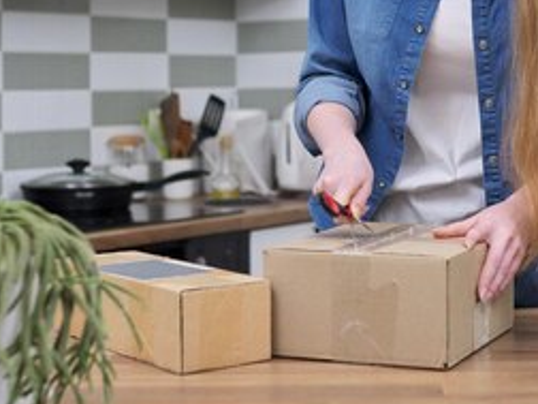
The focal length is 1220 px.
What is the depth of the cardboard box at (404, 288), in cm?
122.3
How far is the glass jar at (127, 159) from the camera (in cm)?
343.2
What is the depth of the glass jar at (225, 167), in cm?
340.2
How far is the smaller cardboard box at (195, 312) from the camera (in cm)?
120.5
